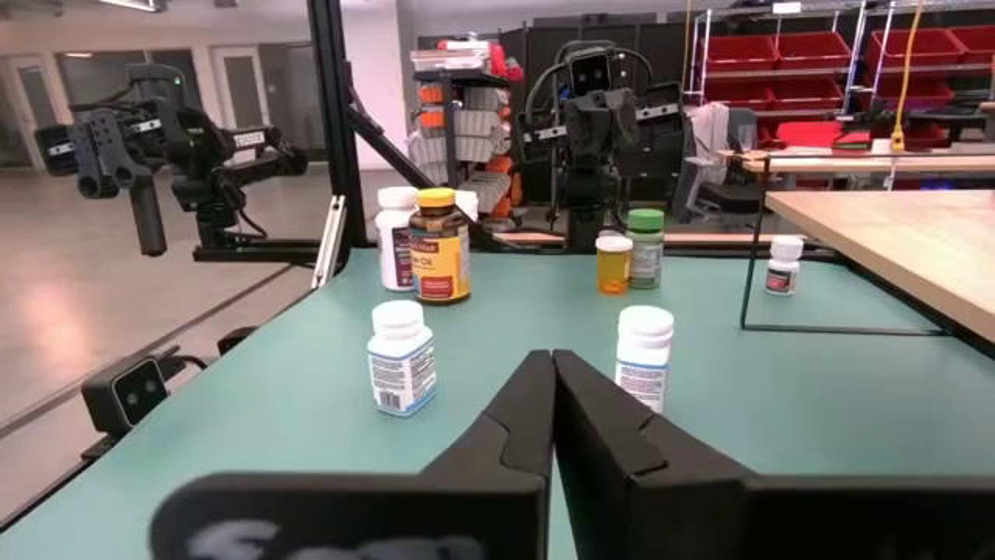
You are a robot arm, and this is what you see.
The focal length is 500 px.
Q1. Which side of the white bottle seen at <401, 344> would I tap, right or left as seen in the image, to move it closer to the white-capped bottle seen at <785, 246>?
A1. Left

Q2. A sideways reach starts at the white-capped bottle seen at <785, 246> and ends at the white bottle seen at <401, 344>. Which image direction is that, left or right?
A2. Left

Q3. A horizontal line sweeps up the photo from the bottom edge. Which of the white bottle seen at <401, 344> or the white-capped bottle seen at <785, 246> does it touch first?
A3. The white bottle

